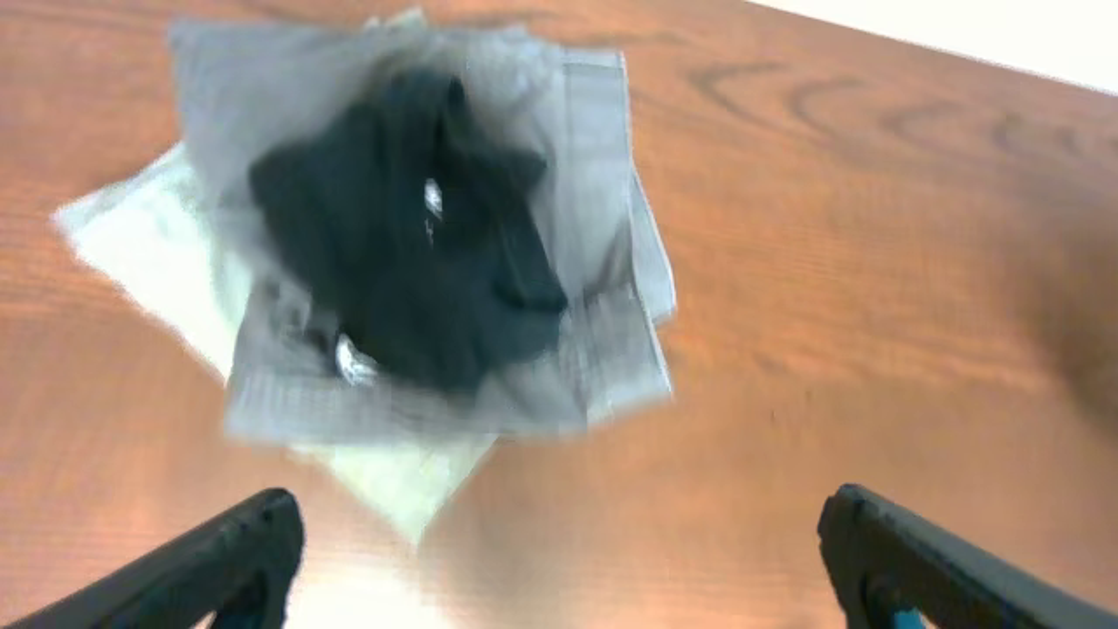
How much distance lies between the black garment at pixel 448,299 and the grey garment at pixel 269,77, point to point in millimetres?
Approx. 158 millimeters
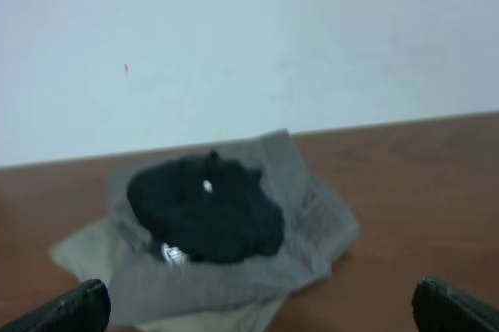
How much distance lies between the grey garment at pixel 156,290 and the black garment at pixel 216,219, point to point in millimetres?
Approx. 84 millimeters
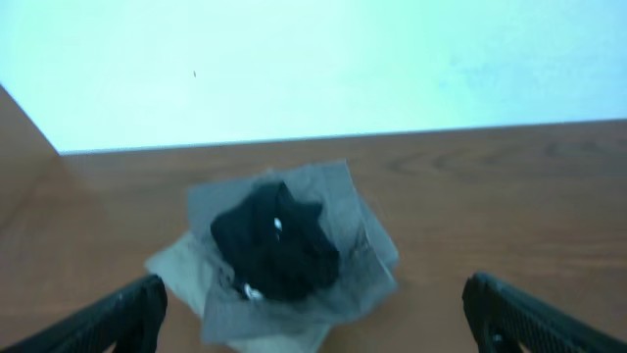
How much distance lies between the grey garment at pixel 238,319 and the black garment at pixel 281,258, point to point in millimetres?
Approx. 87 millimeters
